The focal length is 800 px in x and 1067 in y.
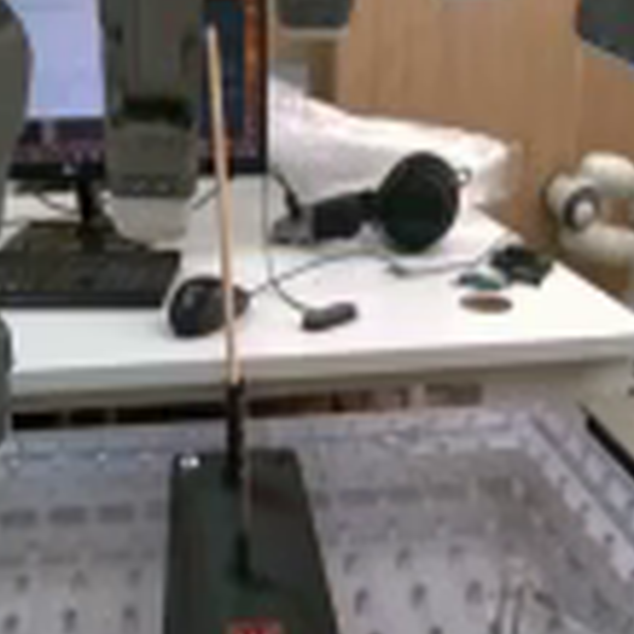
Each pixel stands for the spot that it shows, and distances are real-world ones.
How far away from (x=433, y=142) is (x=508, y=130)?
5.075 feet

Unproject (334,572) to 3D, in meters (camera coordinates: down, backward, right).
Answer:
(0.085, -0.356, 0.007)

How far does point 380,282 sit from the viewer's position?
960mm

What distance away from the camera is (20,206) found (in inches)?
48.63

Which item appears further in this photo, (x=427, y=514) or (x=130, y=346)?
(x=130, y=346)

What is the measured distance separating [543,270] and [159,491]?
0.682m

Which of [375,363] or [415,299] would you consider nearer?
[375,363]

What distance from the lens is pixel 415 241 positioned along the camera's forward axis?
41.88 inches

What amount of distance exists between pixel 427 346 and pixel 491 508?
39.0 cm

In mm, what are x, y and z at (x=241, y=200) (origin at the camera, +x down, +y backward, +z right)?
(-147, -1330, -128)

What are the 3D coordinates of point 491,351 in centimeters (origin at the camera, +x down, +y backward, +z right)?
(2.5, -79.9, 17.0)

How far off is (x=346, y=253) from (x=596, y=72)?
1.943 meters

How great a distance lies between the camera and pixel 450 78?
256.9 centimetres

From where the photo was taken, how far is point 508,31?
8.498 ft

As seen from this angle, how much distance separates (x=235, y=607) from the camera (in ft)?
1.052

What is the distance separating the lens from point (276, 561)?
34.7cm

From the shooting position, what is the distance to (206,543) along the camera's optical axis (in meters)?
0.358

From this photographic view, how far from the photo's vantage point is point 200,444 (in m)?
0.461

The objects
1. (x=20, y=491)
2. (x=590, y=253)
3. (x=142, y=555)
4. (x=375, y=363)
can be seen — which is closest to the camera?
(x=142, y=555)

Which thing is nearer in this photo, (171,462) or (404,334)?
(171,462)

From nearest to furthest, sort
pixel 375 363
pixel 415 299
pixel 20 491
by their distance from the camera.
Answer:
pixel 20 491, pixel 375 363, pixel 415 299

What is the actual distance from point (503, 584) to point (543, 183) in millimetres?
2493

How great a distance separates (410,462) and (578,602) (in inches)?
4.77
